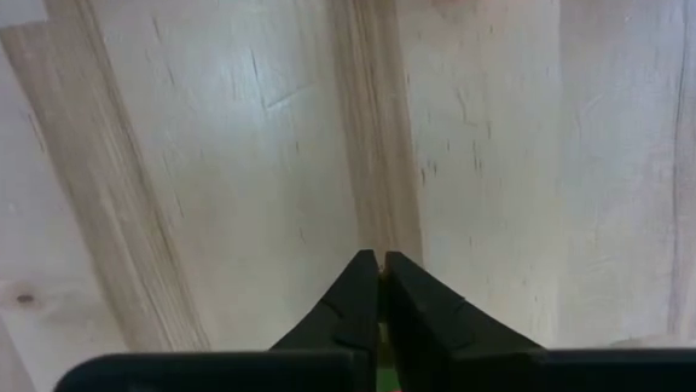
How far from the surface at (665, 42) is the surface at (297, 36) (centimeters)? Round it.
10
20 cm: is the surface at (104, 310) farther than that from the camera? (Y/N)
N
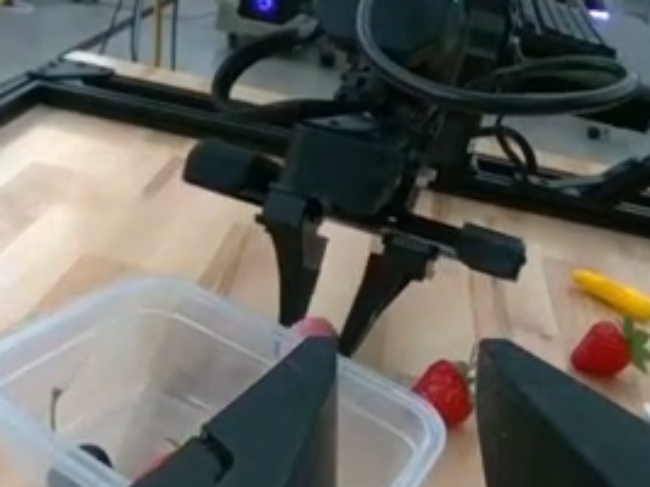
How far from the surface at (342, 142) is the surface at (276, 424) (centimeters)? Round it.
30
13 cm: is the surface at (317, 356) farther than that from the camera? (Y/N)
N
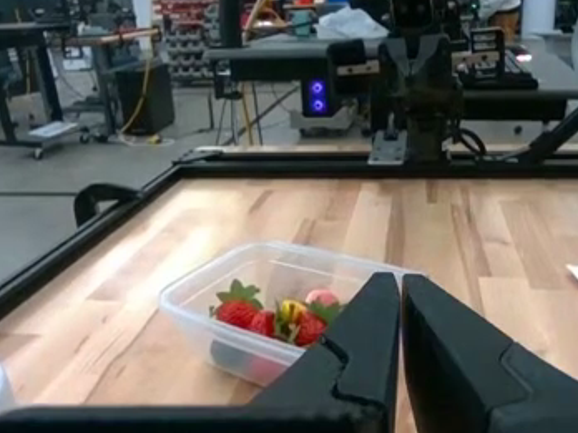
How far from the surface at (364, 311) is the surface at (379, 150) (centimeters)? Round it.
81
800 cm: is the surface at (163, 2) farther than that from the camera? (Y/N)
N
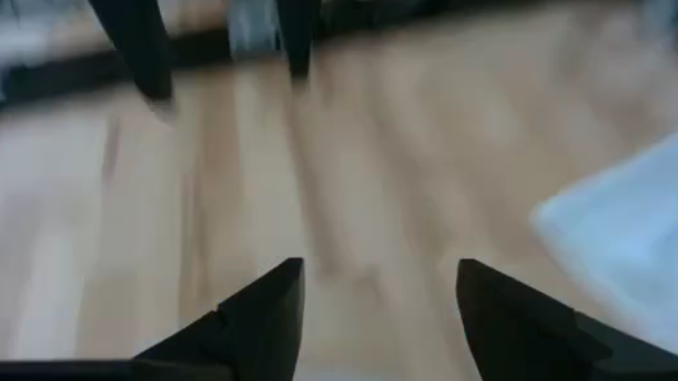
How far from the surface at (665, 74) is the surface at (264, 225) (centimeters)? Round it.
38
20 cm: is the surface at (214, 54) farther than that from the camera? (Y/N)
Y
